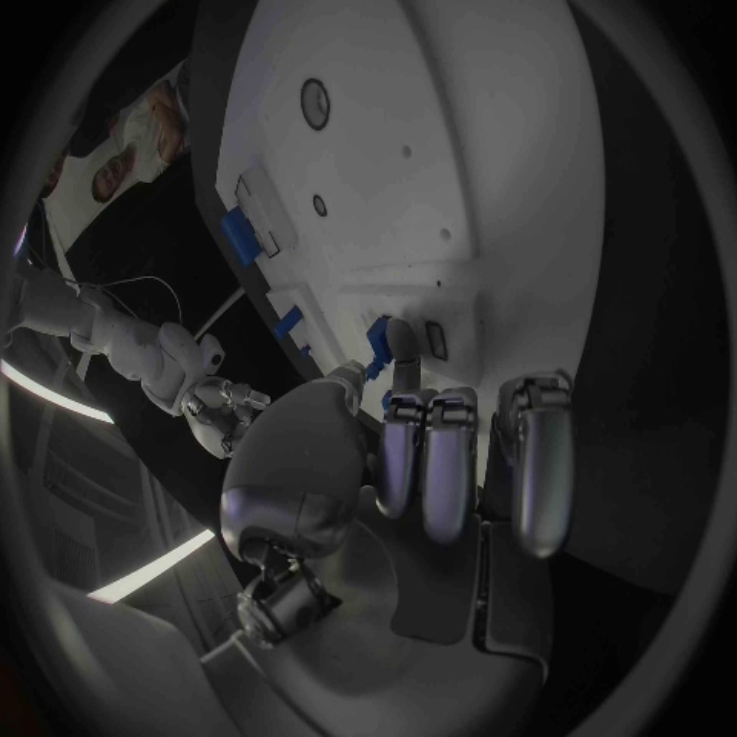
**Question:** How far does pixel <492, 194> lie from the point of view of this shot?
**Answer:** 6.2cm

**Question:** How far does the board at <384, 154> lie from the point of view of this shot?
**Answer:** 7.0cm

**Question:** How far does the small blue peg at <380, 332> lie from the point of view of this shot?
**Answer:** 13.8cm

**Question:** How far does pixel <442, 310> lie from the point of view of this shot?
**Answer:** 10.6cm

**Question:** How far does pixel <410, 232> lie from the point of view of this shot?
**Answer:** 8.9cm

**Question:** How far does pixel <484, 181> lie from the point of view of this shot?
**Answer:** 6.1cm

